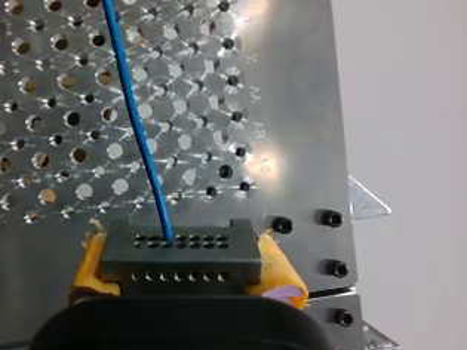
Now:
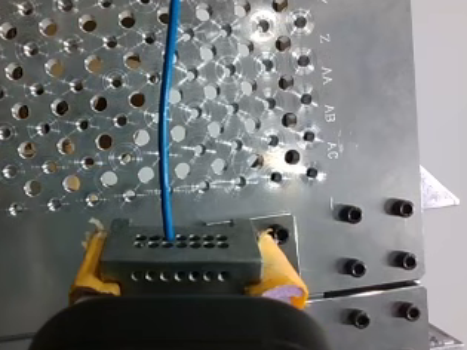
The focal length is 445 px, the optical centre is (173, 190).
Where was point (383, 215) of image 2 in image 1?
[313, 226]
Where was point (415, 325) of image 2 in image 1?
[349, 330]
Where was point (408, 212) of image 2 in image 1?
[337, 222]
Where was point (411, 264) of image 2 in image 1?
[343, 272]
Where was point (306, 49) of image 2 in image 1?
[235, 69]
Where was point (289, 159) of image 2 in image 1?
[224, 174]
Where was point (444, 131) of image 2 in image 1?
[373, 143]
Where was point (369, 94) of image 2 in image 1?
[297, 110]
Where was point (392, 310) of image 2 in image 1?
[326, 316]
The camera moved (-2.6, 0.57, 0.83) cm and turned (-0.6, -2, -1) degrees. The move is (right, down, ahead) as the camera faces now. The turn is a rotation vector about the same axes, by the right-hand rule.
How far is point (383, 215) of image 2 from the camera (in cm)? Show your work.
Same point in image 1: (313, 226)
Lens distortion: small
With the camera's turn undone = (313, 226) rotated by (0.6, 2, 1) degrees = (330, 224)
Disparity in x = 330 - 383 = -53 px
Pixels from centre = 330 - 173 = 157 px
Depth = (focal length * move right - pixels from centre * move ahead) / disparity = (445 * (-2.6) - 157 * 0.83) / (-53) = (-1157 - 130.31) / (-53) = -1287.31 / (-53) = 24.3 cm
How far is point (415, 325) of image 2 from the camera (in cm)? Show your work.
Same point in image 1: (349, 330)
Lens distortion: small
With the camera's turn undone = (349, 330) rotated by (0.6, 2, 1) degrees = (364, 330)
Disparity in x = 364 - 415 = -51 px
Pixels from centre = 364 - 173 = 191 px
Depth = (focal length * move right - pixels from centre * move ahead) / disparity = (445 * (-2.6) - 191 * 0.83) / (-51) = (-1157 - 158.53) / (-51) = -1315.53 / (-51) = 25.8 cm
